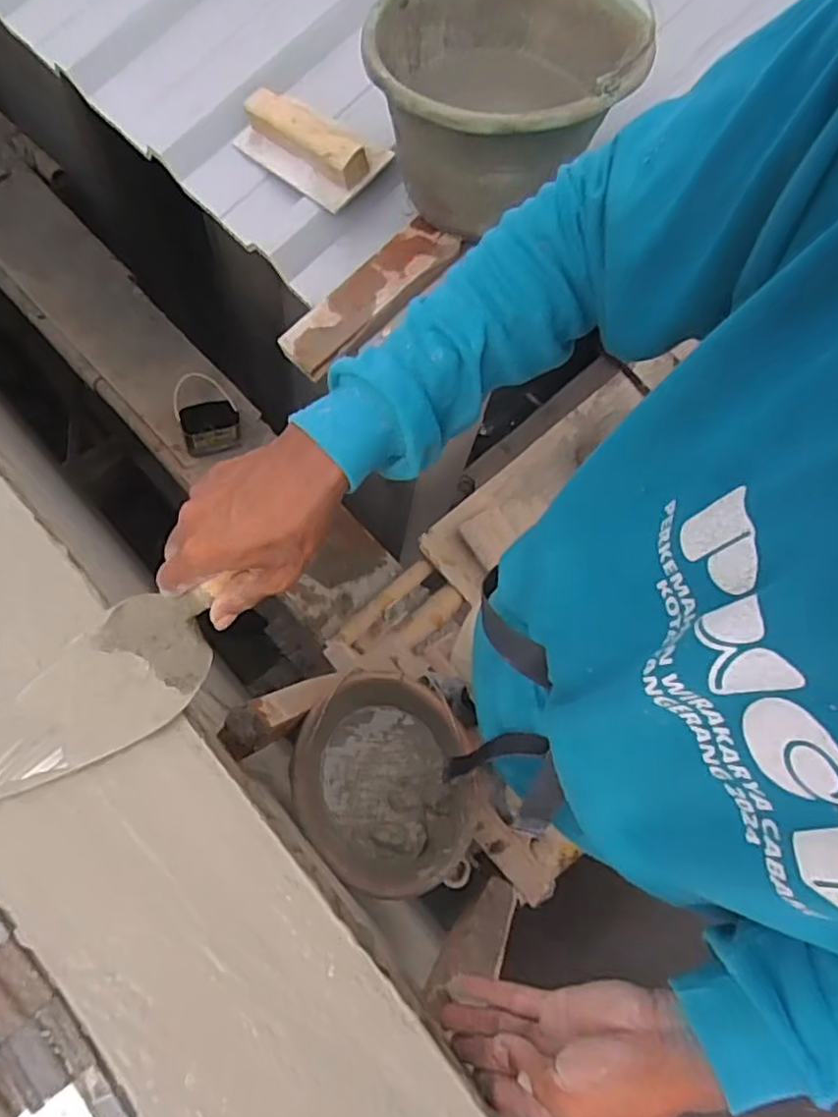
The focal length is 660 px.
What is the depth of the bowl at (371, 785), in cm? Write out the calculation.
Edges: (383, 675), (383, 900)
Actual size: about 29.0 cm
Size in the image = 900 - 675 = 225 px
Depth = focal length * actual size / size in the image = 660 * 29.0 / 225 = 85.1 cm
